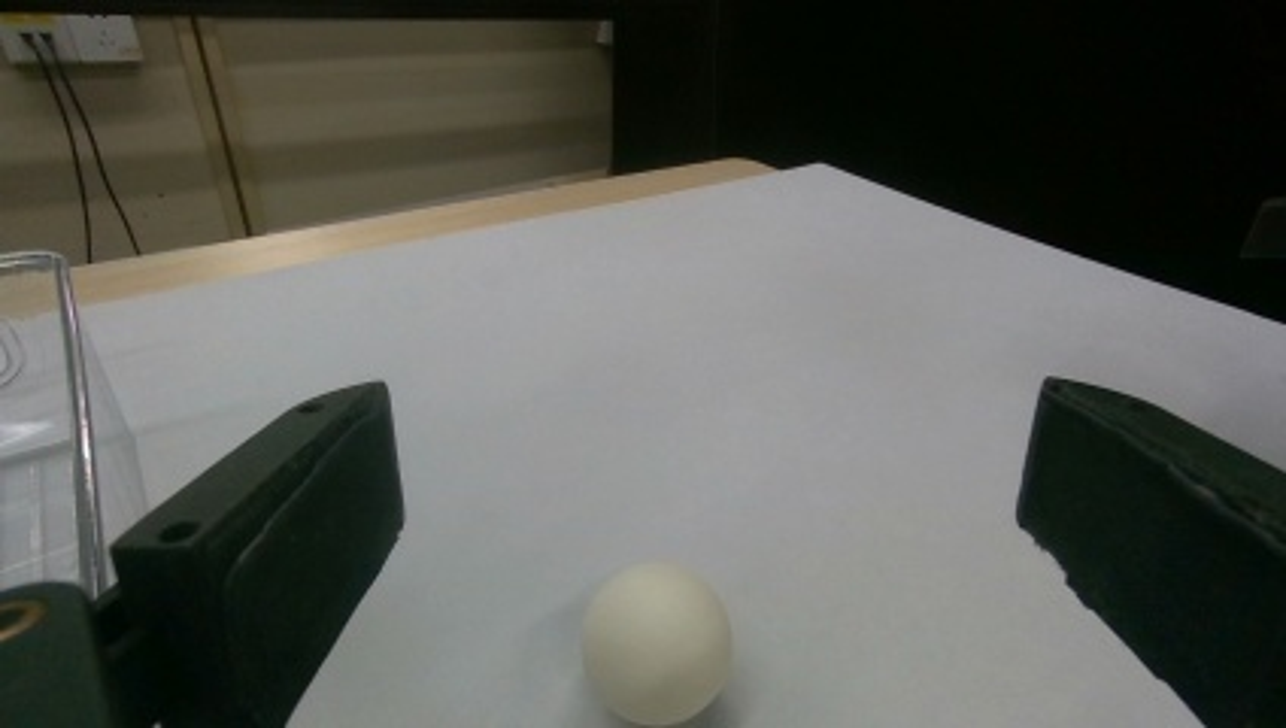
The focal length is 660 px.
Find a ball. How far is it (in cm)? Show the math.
Location: (659, 641)
Endpoints: (580, 644), (732, 644)
Apparent size = 732 − 580 = 152 px
Physical size ≈ 3.9 cm
Depth = focal length × physical size / apparent size = 660 × 3.9 / 152 = 16.9 cm
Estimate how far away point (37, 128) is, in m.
1.083
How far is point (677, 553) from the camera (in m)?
0.227
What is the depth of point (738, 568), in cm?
22.4
